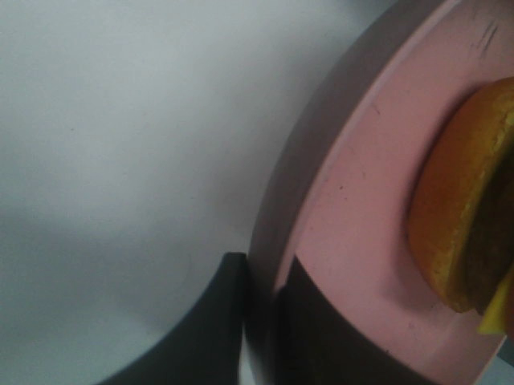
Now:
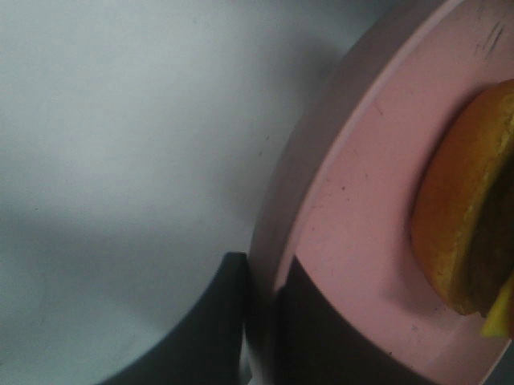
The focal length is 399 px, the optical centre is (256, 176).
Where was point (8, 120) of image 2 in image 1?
[178, 117]
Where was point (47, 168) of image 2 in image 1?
[201, 160]
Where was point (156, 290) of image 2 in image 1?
hidden
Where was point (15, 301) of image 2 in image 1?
[162, 277]
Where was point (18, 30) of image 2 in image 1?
[195, 38]
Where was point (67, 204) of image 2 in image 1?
[210, 193]
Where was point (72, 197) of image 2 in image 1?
[215, 186]
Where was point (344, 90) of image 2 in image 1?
on the gripper
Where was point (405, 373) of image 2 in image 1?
on the gripper
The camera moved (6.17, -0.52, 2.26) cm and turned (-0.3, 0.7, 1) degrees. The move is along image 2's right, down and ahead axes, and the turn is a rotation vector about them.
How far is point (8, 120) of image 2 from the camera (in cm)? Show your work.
In image 1: (178, 117)
Lens distortion: small
With the camera's turn undone = (178, 117) rotated by (0.3, -0.7, -1) degrees = (172, 116)
Parallax in x = 172 − 8 = 164 px
Pixels from centre = 172 − 256 = -84 px
Depth = (focal length × move right − pixels from centre × move ahead) / parallax = (399 × 6.17 − (-84) × 2.26) / 164 = (2461.83 − (-189.84)) / 164 = 2651.67 / 164 = 16.2 cm
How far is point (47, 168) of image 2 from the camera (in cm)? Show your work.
In image 1: (201, 160)
Lens distortion: small
With the camera's turn undone = (201, 160) rotated by (0.3, -0.7, -1) degrees = (196, 159)
Parallax in x = 196 − 47 = 149 px
Pixels from centre = 196 − 256 = -60 px
Depth = (focal length × move right − pixels from centre × move ahead) / parallax = (399 × 6.17 − (-60) × 2.26) / 149 = (2461.83 − (-135.6)) / 149 = 2597.43 / 149 = 17.4 cm
